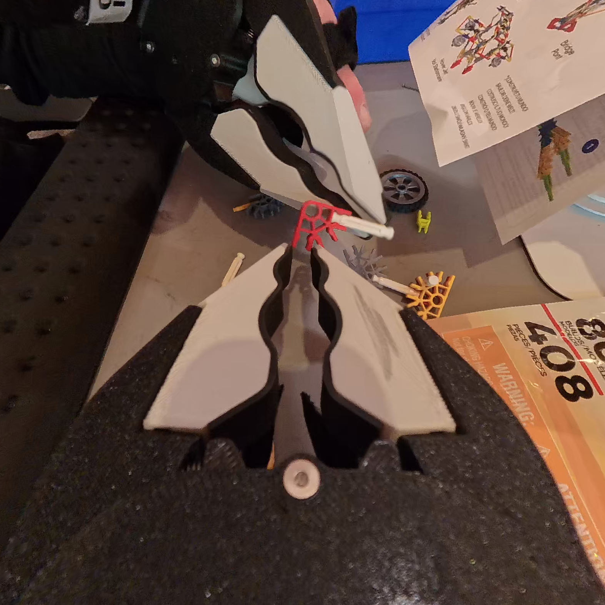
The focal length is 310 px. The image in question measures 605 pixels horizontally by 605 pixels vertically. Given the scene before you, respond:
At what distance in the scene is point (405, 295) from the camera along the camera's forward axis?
0.707 feet

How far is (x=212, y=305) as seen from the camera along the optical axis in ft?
0.319

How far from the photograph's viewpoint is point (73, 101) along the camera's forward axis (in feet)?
1.386

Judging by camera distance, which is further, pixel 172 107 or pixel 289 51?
pixel 172 107

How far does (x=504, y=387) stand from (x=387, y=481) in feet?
0.523

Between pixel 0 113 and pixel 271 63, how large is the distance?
1.670 feet

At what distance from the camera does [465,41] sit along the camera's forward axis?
0.151 meters

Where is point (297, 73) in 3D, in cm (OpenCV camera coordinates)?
(-0.2, -10.3, 13.1)

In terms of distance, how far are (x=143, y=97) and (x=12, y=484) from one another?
1.022ft

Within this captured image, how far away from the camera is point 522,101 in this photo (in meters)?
0.118

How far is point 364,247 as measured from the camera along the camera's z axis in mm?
236

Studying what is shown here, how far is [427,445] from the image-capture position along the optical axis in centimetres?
6.3

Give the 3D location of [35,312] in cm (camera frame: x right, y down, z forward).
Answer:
(-16.6, 0.5, 19.5)

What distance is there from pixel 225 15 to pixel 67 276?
0.181m

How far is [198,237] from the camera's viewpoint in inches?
9.61

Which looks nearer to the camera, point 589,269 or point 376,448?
point 376,448

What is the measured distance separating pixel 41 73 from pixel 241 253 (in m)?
0.257

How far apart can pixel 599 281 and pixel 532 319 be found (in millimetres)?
68

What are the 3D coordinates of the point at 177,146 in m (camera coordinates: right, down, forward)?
(-0.118, -0.149, 0.283)

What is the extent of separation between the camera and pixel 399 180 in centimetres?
26.0

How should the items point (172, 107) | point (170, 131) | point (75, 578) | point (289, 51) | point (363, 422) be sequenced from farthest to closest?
point (170, 131)
point (172, 107)
point (289, 51)
point (363, 422)
point (75, 578)

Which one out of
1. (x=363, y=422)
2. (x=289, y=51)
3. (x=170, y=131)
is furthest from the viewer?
(x=170, y=131)
